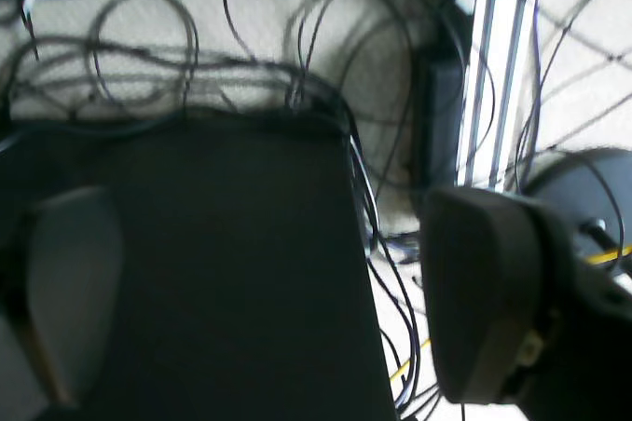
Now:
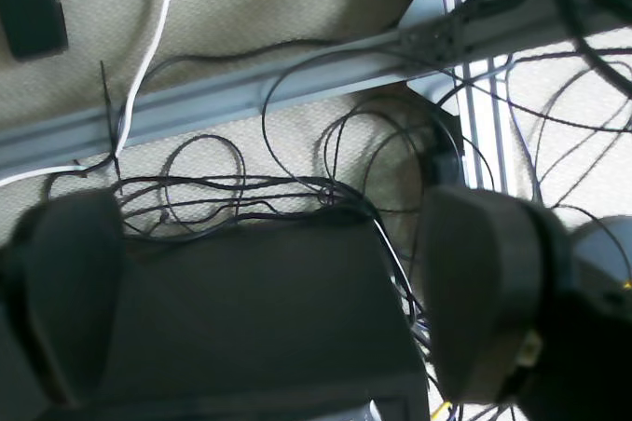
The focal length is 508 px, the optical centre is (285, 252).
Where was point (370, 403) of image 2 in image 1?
out of view
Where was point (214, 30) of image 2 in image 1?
out of view
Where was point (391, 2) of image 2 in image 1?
out of view
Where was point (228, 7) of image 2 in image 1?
out of view
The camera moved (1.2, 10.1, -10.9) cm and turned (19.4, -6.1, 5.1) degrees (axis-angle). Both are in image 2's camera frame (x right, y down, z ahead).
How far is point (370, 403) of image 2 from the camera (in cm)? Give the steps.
Match in image 1: out of view, so can't triangulate
Depth ≈ 30.1 cm
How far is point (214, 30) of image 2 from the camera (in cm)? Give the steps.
Match in image 1: out of view, so can't triangulate
Depth ≈ 42.7 cm
